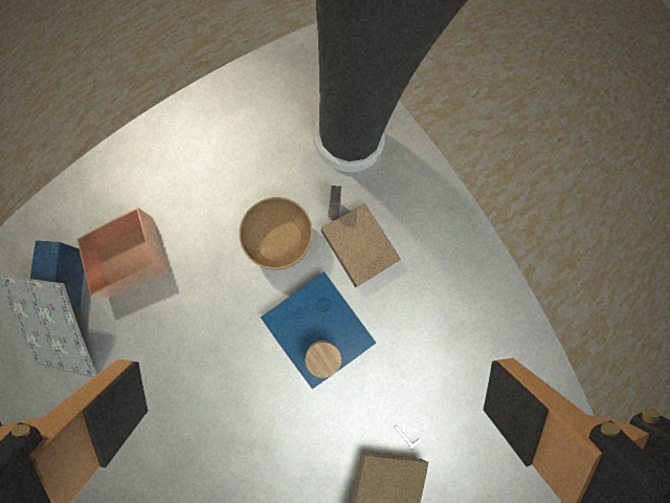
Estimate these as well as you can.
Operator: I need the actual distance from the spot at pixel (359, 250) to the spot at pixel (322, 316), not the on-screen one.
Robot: ~85 millimetres.
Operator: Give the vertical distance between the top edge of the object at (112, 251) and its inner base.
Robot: ~42 millimetres.
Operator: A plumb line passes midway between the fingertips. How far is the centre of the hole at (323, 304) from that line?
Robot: ~40 millimetres.
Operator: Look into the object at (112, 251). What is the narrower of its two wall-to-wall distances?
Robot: ~72 millimetres.
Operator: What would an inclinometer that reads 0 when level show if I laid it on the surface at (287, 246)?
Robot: ~0°.
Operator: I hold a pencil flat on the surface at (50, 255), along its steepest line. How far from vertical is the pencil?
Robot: ~90°.
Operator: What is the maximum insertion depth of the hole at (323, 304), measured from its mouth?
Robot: ~6 millimetres.
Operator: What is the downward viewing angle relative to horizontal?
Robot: ~79°.
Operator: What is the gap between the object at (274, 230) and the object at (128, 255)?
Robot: ~104 millimetres.
